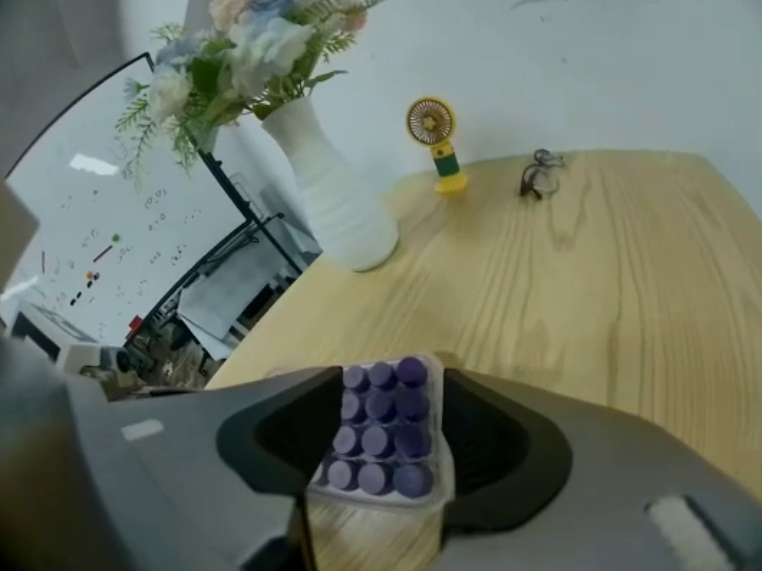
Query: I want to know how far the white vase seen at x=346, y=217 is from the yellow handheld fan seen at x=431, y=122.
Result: roughly 20.3 centimetres
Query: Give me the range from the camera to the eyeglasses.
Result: Looks like 24.0 centimetres.
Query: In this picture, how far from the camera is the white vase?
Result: The camera is 21.6 centimetres from the white vase.
